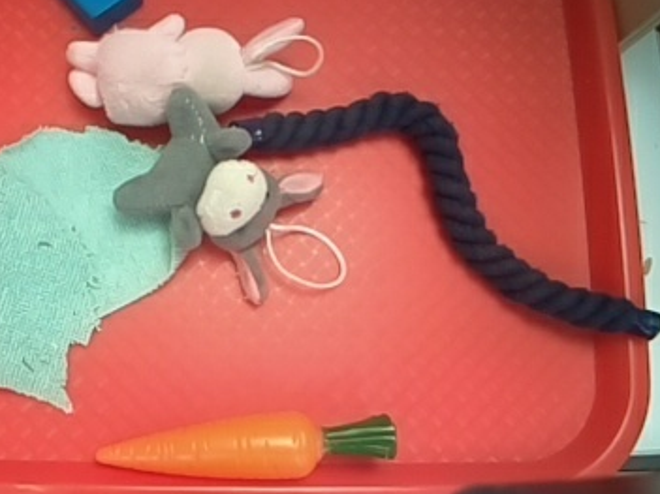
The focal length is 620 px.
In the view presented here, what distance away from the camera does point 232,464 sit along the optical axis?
0.249 m

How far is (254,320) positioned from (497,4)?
0.669ft

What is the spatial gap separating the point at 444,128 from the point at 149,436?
19.5 cm

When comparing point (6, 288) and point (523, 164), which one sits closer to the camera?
point (6, 288)

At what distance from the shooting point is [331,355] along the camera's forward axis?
288 mm

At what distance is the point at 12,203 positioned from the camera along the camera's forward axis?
0.264 m

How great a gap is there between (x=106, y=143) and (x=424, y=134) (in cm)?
14.8

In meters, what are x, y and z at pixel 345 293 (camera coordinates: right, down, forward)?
(0.007, 0.021, 0.295)

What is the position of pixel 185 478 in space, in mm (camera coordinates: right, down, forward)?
(-60, 98, 251)

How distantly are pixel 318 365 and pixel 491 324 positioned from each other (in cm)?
8.5

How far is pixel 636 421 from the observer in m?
0.302

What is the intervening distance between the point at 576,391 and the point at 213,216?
0.192 m

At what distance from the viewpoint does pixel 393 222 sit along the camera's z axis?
307 millimetres

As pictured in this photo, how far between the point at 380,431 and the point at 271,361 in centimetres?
5.7

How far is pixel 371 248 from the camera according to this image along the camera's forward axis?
0.302 m

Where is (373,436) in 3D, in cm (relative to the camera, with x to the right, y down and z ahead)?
(2.0, 8.1, 26.7)

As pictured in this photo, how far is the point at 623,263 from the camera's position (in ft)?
1.036

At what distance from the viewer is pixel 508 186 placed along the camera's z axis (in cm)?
32.5

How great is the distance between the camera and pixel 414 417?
11.47 inches
